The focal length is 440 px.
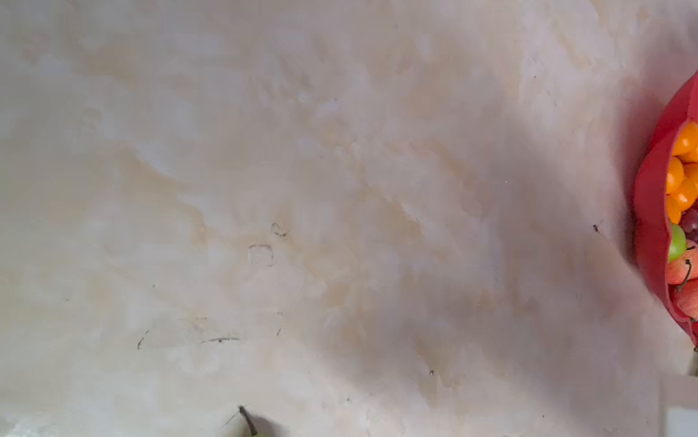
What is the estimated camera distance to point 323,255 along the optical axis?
246 millimetres

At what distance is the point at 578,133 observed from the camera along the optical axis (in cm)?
36.7

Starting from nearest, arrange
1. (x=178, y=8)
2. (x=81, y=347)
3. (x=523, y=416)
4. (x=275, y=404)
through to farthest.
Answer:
(x=81, y=347) < (x=178, y=8) < (x=275, y=404) < (x=523, y=416)

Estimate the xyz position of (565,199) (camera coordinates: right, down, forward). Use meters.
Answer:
(0.176, -0.013, 0.361)

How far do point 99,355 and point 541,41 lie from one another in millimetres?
341

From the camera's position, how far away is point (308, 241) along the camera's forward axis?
0.24 m

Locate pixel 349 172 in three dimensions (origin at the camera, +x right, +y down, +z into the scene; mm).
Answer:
(0, -23, 254)

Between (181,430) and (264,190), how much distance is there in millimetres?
118

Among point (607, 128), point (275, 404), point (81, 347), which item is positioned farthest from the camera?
point (607, 128)

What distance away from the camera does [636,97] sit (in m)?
0.41

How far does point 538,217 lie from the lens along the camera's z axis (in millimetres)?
344

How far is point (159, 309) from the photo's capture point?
20.2 cm

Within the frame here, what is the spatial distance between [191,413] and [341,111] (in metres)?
0.17

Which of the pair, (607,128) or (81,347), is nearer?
(81,347)

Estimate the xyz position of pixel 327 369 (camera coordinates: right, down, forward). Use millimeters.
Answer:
(-12, 82, 249)

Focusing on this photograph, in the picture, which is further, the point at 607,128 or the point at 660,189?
the point at 607,128

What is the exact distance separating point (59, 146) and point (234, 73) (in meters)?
0.08

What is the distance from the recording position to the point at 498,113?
1.039ft

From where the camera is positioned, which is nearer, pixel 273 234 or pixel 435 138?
pixel 273 234

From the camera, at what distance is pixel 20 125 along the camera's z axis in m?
0.18

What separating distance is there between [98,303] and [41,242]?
0.03 m

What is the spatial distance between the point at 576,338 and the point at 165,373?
0.34 m

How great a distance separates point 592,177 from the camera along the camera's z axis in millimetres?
379
